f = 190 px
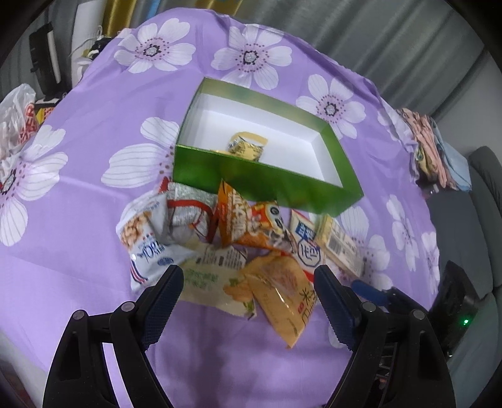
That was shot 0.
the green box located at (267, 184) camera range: 23.2 centimeters.
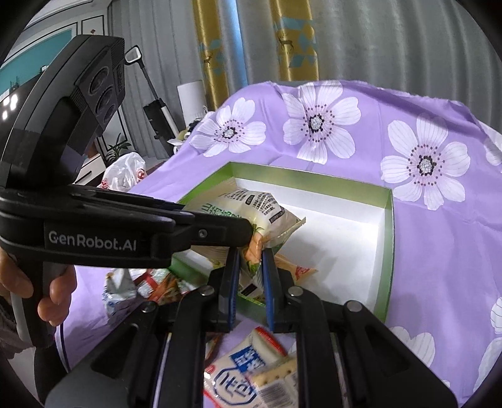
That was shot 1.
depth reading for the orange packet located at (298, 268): 19.8 centimeters.
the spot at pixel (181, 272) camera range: 19.9 centimeters.
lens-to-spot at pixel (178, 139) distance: 70.4 centimeters.
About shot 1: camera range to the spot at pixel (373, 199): 23.4 centimeters.
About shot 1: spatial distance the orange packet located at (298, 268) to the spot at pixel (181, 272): 13.0 centimeters.
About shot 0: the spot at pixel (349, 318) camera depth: 6.4 centimeters.
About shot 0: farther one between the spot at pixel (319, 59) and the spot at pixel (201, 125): The spot at pixel (319, 59).
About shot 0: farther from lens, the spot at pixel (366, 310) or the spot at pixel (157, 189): The spot at pixel (157, 189).
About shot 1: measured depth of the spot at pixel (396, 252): 21.0 centimeters.
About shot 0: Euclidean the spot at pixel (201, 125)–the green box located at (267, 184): 17.4 centimeters.
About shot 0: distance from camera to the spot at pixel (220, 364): 14.2 centimeters.
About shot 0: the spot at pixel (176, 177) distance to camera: 21.3 centimeters.
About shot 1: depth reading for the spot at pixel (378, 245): 21.8 centimeters.
